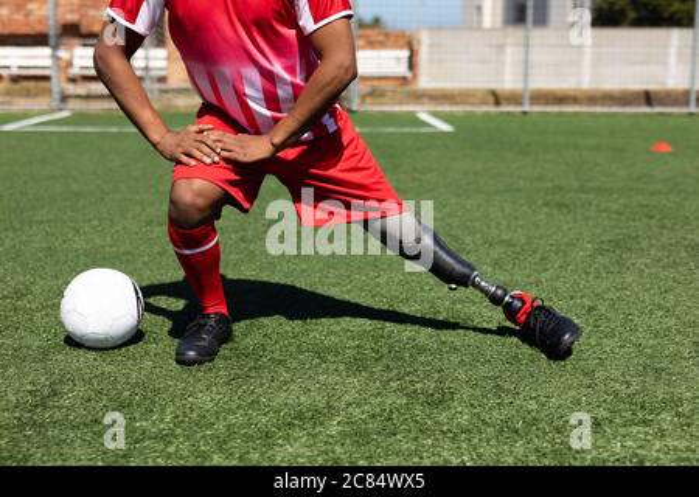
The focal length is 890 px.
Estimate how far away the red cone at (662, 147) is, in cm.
1021.5
